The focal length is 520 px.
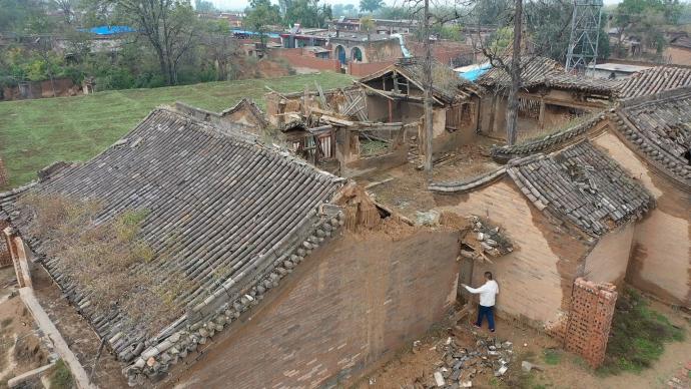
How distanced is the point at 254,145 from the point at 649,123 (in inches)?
392

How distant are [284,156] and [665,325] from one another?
30.8ft

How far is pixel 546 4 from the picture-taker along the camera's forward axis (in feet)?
62.7

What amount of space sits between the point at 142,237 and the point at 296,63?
4620cm

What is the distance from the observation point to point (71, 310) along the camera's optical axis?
11773 millimetres

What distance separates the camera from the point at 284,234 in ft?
28.5

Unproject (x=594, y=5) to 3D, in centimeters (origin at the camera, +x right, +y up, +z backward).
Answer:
(1487, 1128, -3116)

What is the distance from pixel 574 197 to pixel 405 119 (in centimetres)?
1468

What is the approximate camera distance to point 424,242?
404 inches

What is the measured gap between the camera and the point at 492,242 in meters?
11.2

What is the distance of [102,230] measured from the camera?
10.5 m

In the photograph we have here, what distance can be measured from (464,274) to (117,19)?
142 feet

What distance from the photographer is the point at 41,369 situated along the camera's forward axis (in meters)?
10.6

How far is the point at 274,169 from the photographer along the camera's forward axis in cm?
1023

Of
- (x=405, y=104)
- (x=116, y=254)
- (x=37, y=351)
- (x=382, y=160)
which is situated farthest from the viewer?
(x=405, y=104)

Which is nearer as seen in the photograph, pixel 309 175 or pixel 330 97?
pixel 309 175

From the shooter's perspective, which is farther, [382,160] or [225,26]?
[225,26]

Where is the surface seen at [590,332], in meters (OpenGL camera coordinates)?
(4.85, -2.73, -10.33)

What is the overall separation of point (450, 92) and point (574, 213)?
1323 centimetres

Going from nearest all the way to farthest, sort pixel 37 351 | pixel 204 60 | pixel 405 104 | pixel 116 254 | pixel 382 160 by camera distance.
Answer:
pixel 116 254
pixel 37 351
pixel 382 160
pixel 405 104
pixel 204 60

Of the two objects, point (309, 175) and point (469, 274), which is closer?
point (309, 175)

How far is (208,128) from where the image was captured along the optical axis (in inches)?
494

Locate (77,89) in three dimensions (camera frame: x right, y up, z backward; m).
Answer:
(-22.32, 8.72, -43.44)
